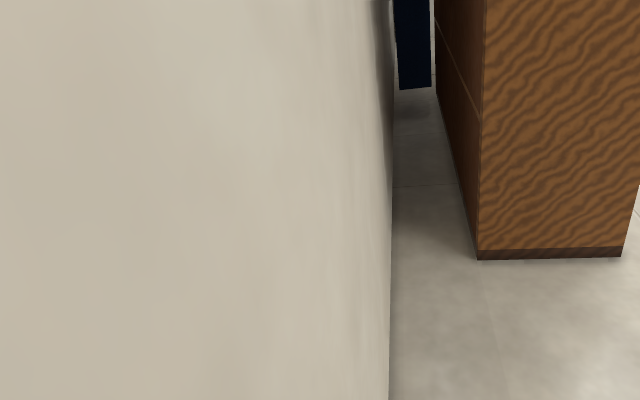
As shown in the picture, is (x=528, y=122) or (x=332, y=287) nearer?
(x=332, y=287)

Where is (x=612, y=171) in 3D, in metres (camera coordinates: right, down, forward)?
(0.861, -0.084, 1.240)

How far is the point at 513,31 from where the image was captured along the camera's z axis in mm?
1085

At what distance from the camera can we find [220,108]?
0.21 meters

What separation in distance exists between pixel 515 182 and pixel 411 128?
132.6 centimetres

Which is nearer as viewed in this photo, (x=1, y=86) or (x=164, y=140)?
(x=1, y=86)

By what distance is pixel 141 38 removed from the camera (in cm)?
14.8

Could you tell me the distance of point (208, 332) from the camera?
0.601 ft

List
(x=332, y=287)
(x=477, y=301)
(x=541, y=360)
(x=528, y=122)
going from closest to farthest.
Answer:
(x=332, y=287) → (x=541, y=360) → (x=528, y=122) → (x=477, y=301)

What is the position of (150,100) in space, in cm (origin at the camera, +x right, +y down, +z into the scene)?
(-6.1, -3.6, 15.1)

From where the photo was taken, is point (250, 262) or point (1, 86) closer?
point (1, 86)

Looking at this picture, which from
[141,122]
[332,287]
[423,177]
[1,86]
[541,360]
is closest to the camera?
[1,86]

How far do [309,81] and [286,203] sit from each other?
0.15 m

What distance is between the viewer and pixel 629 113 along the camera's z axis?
1.15m

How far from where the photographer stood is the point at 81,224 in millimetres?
117

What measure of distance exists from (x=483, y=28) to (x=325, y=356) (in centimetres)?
103.3

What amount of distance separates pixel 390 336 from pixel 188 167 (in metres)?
1.20

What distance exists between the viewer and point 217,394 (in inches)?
7.41

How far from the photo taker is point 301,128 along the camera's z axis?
36.3 cm

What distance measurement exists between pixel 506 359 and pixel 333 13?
3.324 ft

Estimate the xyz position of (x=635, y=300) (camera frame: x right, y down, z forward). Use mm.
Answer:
(924, 294, 1234)

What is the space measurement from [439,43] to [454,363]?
6.457 feet

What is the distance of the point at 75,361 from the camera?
11.2 cm
